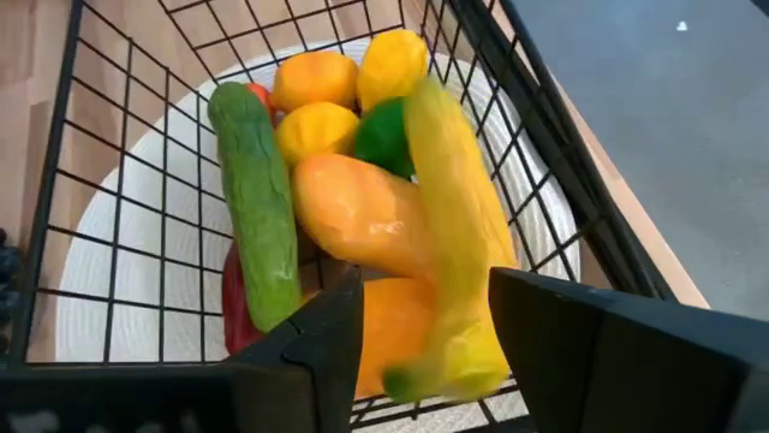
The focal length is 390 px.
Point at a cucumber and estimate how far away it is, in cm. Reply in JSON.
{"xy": [255, 205], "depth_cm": 20.3}
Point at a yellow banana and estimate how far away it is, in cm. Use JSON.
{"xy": [451, 229], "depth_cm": 19.0}
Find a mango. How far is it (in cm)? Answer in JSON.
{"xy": [361, 217], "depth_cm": 21.7}
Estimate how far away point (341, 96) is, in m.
0.285
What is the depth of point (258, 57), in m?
0.356
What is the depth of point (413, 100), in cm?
23.0
